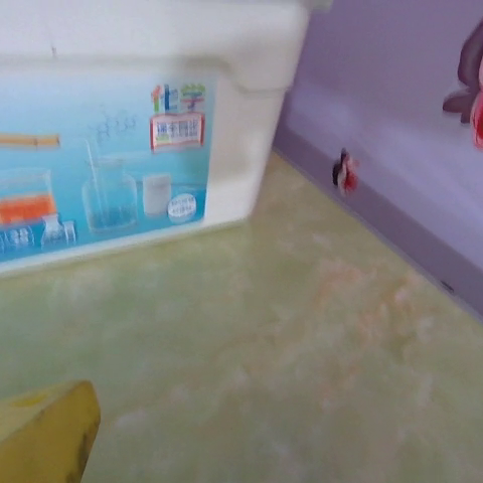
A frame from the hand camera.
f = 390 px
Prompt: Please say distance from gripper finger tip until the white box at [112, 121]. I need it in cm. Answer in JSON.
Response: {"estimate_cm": 15.5}

